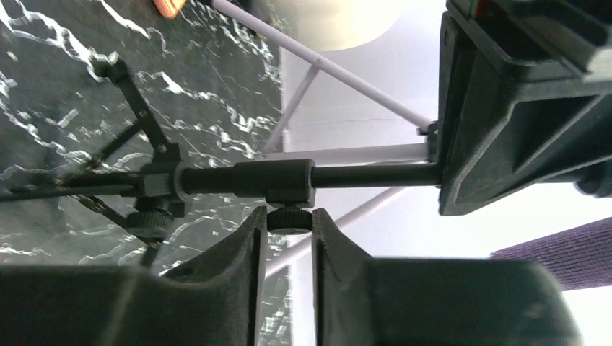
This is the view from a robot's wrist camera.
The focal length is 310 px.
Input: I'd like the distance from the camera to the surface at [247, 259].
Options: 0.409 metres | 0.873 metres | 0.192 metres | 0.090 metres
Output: 0.090 metres
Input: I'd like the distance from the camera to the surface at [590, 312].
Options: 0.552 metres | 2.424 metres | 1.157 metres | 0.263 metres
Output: 0.552 metres
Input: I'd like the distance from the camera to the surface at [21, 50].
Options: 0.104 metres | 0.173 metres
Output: 0.173 metres
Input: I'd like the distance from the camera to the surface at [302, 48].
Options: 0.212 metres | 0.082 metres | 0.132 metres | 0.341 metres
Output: 0.341 metres
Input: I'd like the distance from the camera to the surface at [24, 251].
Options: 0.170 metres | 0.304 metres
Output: 0.170 metres
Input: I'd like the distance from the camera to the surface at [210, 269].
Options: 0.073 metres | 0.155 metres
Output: 0.073 metres
